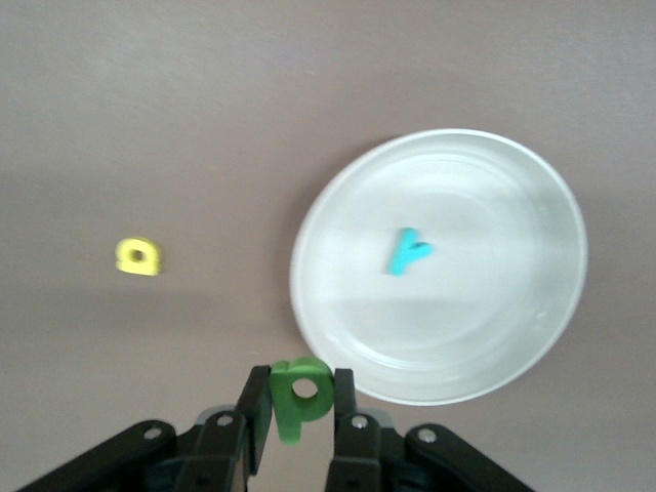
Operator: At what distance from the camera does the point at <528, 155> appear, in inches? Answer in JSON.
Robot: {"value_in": 9.7}
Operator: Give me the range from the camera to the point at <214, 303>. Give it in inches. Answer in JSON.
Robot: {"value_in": 11.5}
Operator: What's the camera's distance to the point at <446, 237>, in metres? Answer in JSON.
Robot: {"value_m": 0.279}
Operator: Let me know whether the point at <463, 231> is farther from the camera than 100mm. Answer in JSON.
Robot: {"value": true}
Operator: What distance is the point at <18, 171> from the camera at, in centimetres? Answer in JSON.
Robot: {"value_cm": 26.0}
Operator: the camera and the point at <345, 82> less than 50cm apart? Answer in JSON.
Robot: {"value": true}
